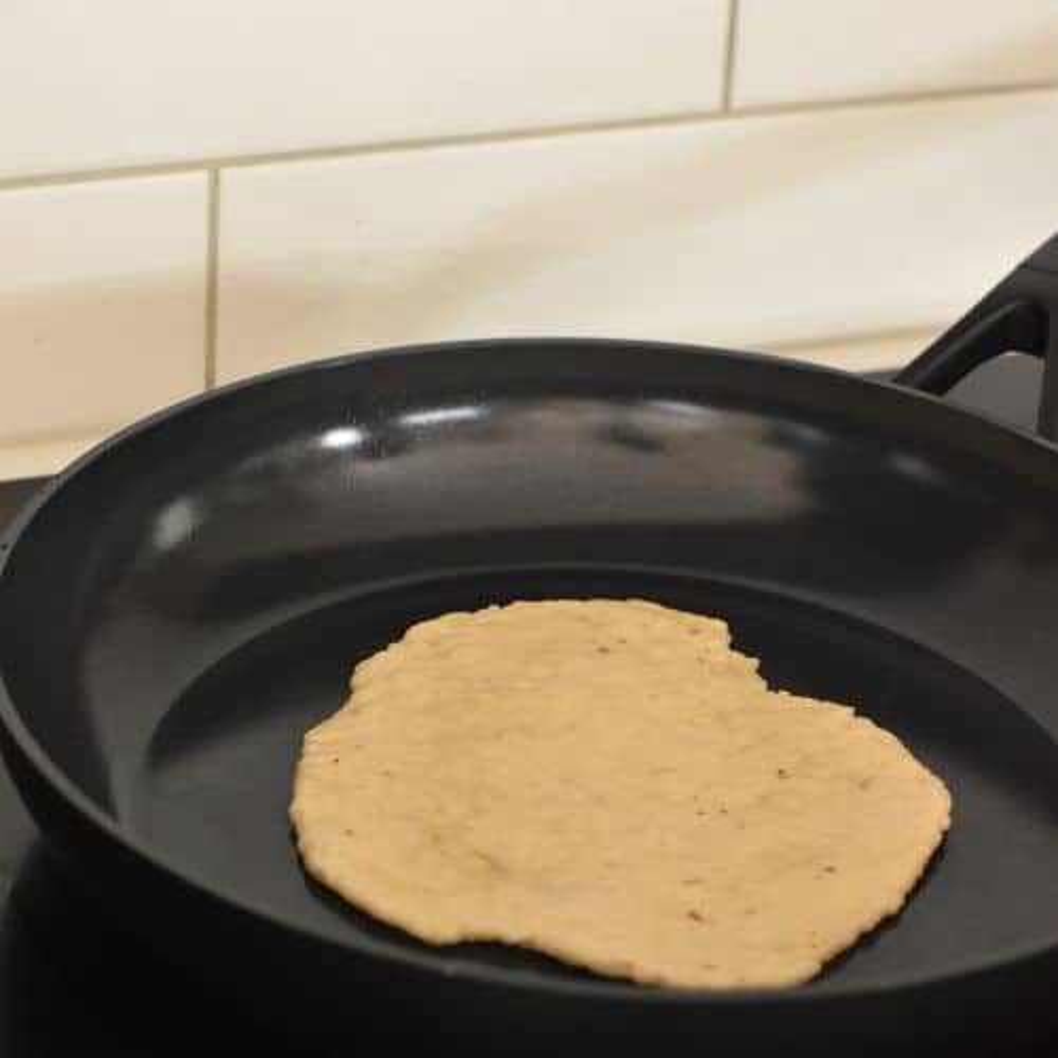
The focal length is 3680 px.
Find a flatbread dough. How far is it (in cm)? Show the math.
Position in the image: (614, 798)
Edges: (303, 754), (938, 843)
Apparent span = sqrt((938 - 303)**2 + (843 - 754)**2) = 641 px
Actual span ~ 15.5 cm
Depth = focal length * actual span / apparent span = 3680 * 15.5 / 641 = 89.0 cm
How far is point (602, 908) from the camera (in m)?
0.847
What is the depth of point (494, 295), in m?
1.104
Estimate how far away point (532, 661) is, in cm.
94.8
